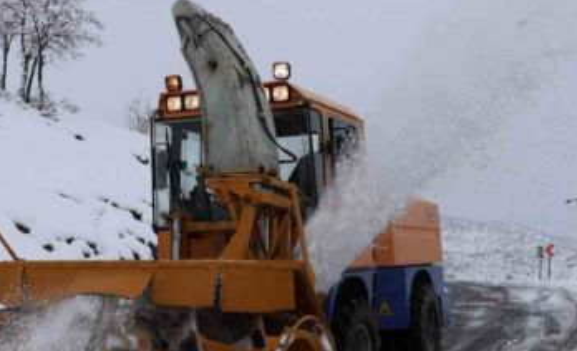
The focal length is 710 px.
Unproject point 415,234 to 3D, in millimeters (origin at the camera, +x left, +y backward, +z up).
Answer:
(-1431, -8025, -661)

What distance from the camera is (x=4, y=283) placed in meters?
4.89

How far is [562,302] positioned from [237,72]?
12.9 meters

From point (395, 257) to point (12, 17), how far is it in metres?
25.9

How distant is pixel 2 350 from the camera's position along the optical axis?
5.05m

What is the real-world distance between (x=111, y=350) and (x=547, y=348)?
22.5ft

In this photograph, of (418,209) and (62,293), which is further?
(418,209)

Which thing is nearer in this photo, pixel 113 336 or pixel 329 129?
pixel 113 336

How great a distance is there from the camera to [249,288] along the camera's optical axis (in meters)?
4.26

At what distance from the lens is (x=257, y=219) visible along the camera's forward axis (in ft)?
16.9

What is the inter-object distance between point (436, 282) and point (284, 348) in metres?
5.02

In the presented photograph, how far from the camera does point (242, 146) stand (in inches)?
203

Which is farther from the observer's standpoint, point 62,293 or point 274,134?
point 274,134

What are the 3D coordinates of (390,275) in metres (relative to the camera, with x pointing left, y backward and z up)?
(-1.04, -7.28, -1.01)

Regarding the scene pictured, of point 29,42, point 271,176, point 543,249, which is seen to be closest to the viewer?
point 271,176

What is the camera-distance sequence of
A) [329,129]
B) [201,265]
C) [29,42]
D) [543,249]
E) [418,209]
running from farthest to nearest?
1. [543,249]
2. [29,42]
3. [418,209]
4. [329,129]
5. [201,265]

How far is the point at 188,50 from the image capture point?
17.5 ft

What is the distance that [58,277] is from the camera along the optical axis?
464 cm

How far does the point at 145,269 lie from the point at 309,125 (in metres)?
2.16

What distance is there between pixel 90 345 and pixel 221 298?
38.9 inches

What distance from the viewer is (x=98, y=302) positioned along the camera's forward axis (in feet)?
15.3

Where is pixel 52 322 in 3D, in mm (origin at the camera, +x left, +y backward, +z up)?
(1493, -4771, -924)

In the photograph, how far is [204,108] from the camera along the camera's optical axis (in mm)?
5317
